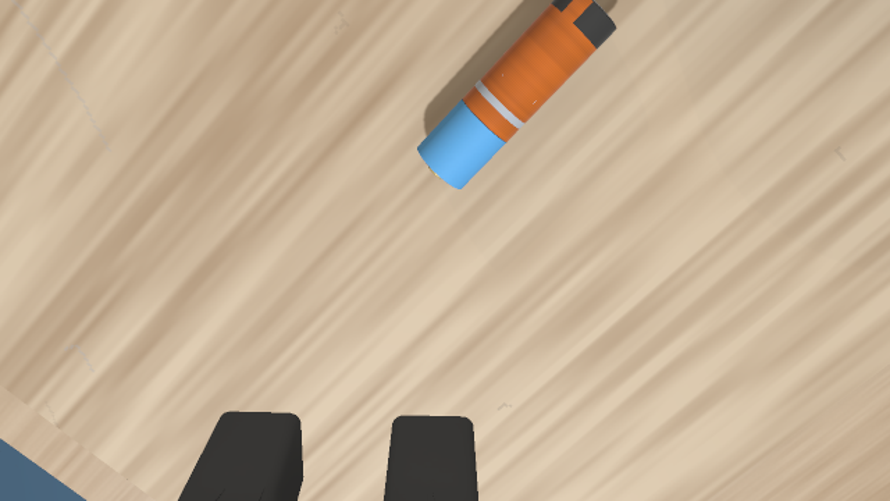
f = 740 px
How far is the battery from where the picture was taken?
161 mm

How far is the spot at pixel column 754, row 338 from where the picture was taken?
193 mm

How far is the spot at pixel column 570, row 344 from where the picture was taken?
196 mm

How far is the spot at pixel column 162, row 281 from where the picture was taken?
194 mm

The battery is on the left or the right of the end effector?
right

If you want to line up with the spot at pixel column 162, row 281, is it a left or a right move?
left

